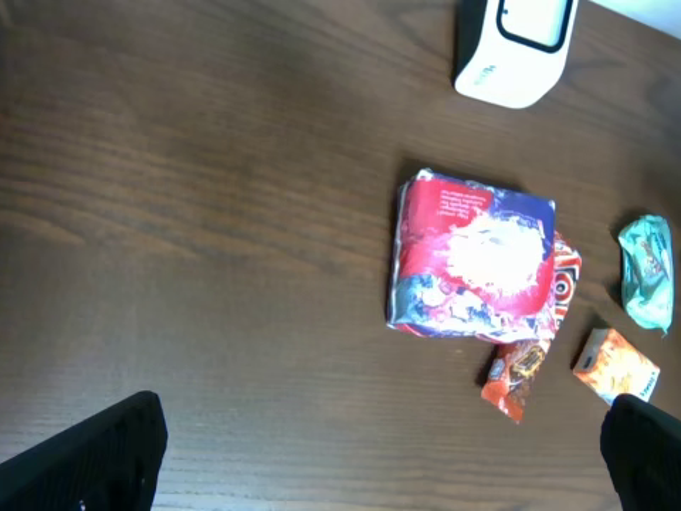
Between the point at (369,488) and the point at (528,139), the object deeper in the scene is the point at (528,139).
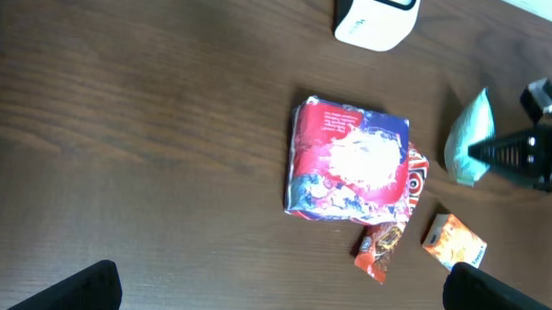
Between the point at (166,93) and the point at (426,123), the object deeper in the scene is the point at (426,123).
